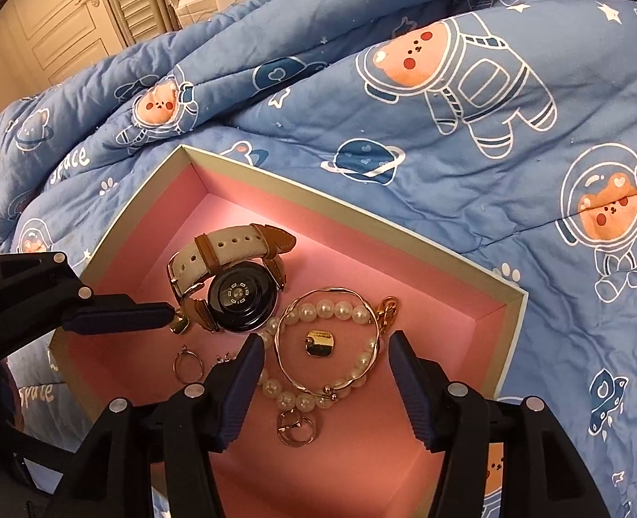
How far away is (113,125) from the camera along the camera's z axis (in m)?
0.17

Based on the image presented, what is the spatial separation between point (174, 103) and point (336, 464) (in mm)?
268

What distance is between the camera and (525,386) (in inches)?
4.42

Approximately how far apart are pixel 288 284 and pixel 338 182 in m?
0.07

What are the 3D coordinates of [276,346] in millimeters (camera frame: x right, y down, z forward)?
(-21, 44, 134)

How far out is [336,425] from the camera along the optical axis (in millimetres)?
117

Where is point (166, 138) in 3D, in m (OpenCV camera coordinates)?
(-0.134, -0.106, 0.199)

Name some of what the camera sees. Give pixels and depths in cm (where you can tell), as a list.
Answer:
- pearl bracelet [328,311]
- gold clasp [296,428]: 11.7 cm
- blue quilt [418,151]: 15.4 cm
- small gold charm [319,343]: 13.3 cm
- gold bangle [292,372]

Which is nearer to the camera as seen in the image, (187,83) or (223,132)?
(187,83)

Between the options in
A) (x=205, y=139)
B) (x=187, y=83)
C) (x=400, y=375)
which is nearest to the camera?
(x=400, y=375)

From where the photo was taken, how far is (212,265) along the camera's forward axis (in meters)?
0.09

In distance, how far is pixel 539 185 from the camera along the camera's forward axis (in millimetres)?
114

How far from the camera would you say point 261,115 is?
18.6 centimetres

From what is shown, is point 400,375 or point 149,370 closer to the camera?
point 400,375

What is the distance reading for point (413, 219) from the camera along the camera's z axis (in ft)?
0.53

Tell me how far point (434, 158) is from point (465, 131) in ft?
0.09

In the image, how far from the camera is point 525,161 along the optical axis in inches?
4.51

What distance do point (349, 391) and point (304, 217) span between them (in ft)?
0.29
